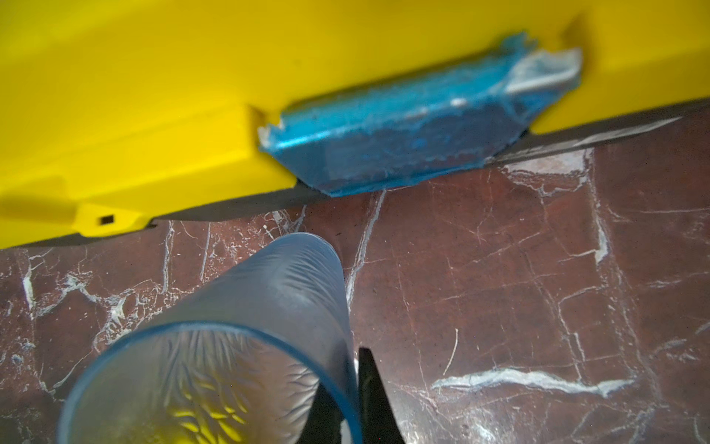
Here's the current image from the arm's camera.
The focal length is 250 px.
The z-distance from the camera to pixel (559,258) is 18.1 cm.
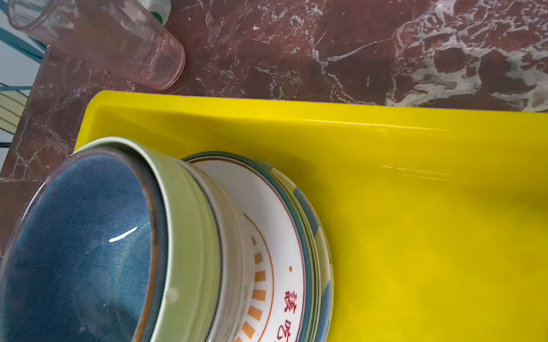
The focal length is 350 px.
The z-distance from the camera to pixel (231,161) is 28.7 cm.
